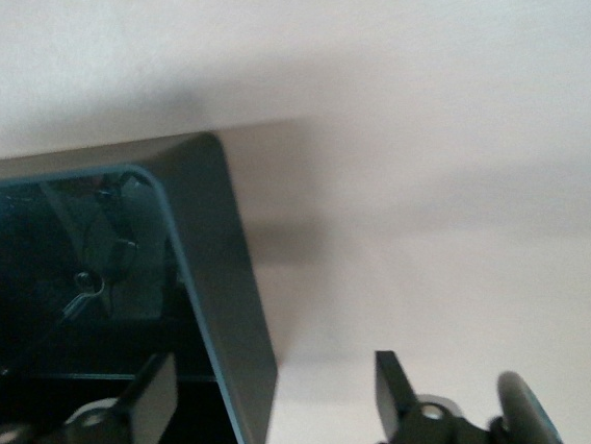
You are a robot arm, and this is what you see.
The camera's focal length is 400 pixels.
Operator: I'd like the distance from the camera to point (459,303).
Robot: Approximately 11.6 inches.
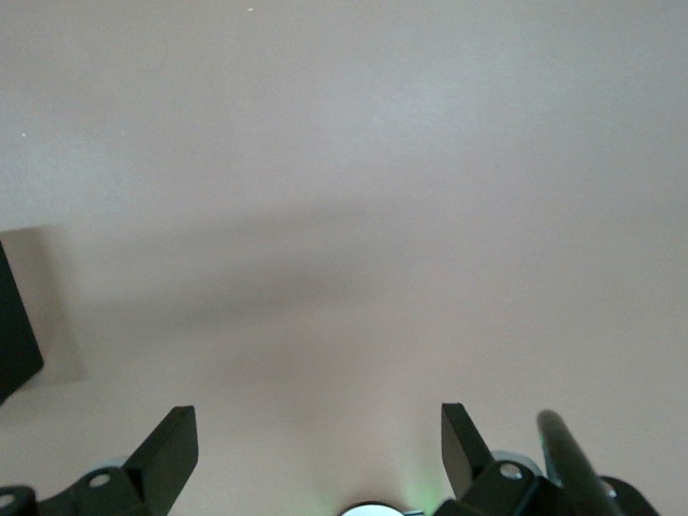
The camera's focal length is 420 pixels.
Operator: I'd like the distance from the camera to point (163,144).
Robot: Approximately 23.0 inches.
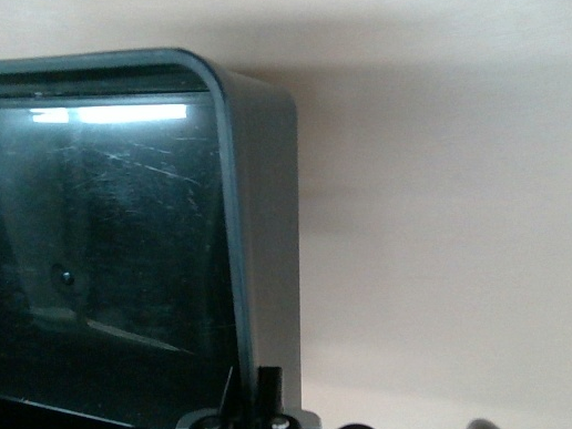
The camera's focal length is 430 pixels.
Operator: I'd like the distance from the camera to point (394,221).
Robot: Approximately 11.9 inches.
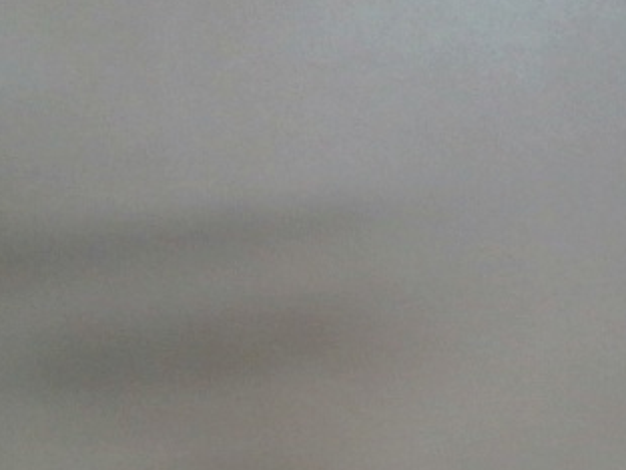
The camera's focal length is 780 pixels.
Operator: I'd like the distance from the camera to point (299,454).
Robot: Approximately 27.0 inches.
